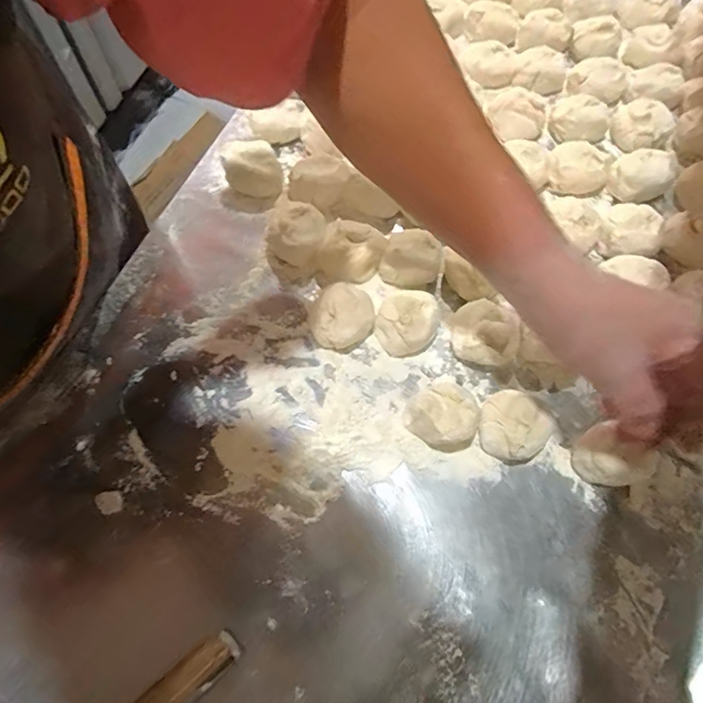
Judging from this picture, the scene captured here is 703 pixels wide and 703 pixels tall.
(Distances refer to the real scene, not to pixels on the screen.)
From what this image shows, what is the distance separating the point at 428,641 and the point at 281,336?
0.248 m

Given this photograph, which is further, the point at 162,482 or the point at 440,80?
the point at 162,482

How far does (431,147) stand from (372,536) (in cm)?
25.8

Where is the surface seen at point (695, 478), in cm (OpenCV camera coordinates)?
(24.8, 9.2, 35.4)

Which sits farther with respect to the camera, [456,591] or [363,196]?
[363,196]

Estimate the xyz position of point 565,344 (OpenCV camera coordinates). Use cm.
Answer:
(12.1, -0.4, 28.0)

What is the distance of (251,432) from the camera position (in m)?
0.372

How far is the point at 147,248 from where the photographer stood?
442 millimetres

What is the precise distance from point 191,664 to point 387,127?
33.9 cm

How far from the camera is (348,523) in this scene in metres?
0.348

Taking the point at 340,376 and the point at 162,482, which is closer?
the point at 162,482

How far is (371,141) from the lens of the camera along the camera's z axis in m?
0.299

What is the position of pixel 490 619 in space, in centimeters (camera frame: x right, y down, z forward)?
(9.2, 17.8, 31.9)

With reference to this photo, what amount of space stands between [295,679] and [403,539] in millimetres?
114

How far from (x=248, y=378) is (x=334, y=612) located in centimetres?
18.3

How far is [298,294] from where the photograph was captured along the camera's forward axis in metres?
0.425

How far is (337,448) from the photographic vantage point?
1.190 ft

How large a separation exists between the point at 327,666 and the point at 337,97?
0.354 metres

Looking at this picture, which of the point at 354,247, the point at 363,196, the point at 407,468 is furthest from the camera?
the point at 363,196

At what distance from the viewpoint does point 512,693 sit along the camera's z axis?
0.298m

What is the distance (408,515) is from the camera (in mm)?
352

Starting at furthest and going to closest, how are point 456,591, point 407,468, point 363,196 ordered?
point 363,196
point 407,468
point 456,591

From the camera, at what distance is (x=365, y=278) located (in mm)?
427
